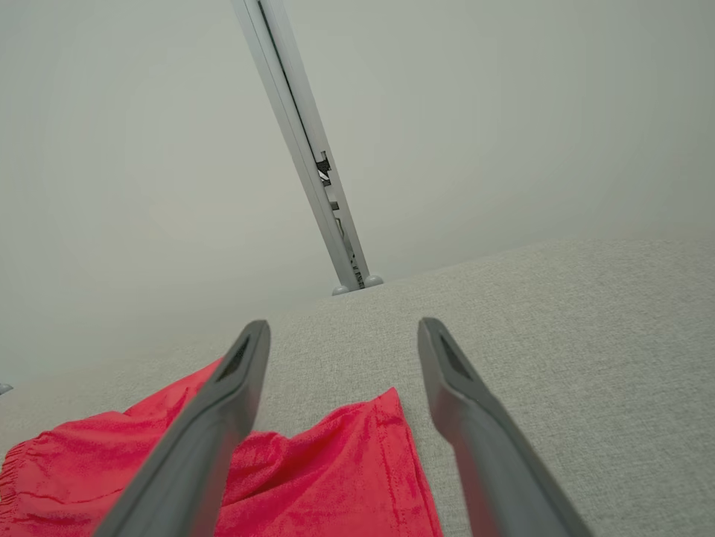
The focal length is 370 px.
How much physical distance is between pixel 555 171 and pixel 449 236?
0.209m

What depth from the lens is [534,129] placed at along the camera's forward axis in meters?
0.646

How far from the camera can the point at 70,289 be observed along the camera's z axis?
768 millimetres

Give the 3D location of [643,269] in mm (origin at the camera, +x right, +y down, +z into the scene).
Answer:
(254, 1, 333)

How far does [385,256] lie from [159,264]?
0.472 m

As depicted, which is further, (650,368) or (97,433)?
(97,433)

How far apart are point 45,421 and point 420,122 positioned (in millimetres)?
684

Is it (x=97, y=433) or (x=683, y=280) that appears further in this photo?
(x=683, y=280)

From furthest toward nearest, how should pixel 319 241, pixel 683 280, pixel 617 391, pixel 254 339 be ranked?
pixel 319 241 → pixel 683 280 → pixel 617 391 → pixel 254 339

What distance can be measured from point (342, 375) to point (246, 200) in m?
0.488

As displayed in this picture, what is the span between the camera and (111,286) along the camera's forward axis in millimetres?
766

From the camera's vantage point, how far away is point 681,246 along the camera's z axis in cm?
35.2

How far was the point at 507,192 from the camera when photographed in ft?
2.270

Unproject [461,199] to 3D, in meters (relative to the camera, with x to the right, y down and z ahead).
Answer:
(0.191, -0.127, 0.699)

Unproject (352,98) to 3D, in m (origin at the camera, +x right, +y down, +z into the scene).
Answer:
(-0.010, -0.285, 0.635)

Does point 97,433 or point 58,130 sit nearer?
point 97,433

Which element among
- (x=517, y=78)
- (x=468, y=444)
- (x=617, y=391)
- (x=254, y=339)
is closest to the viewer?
(x=468, y=444)

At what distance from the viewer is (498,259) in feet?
1.411

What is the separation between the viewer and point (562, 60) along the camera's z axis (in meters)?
0.603

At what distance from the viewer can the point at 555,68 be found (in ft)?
1.993

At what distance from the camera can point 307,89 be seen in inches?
24.77

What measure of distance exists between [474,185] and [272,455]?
1.966 ft

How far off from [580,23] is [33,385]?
3.260ft
